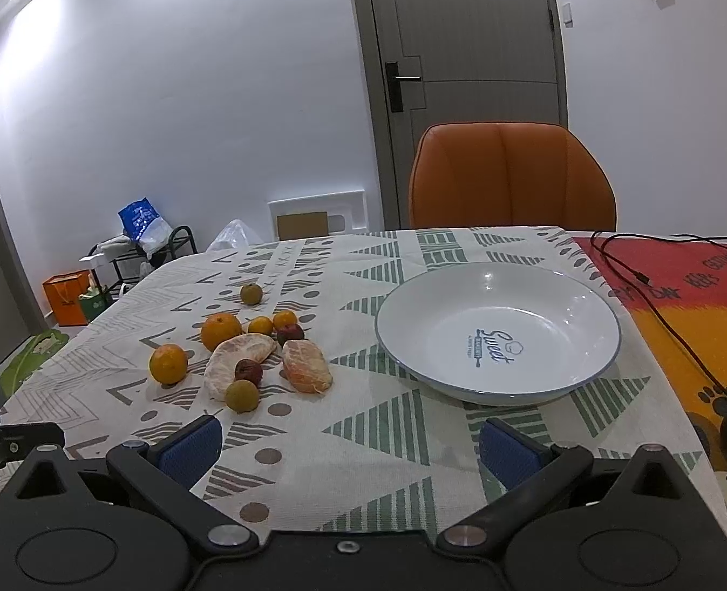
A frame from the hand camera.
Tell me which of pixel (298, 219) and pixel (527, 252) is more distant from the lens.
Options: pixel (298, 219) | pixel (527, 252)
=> pixel (298, 219)
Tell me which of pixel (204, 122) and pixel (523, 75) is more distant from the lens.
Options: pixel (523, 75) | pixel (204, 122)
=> pixel (204, 122)
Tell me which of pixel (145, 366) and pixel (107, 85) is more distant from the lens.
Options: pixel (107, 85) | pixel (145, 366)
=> pixel (107, 85)
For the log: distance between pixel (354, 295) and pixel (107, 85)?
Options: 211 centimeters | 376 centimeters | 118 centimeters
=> 211 centimeters
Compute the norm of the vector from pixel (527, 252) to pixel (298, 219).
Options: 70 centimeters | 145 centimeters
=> 145 centimeters
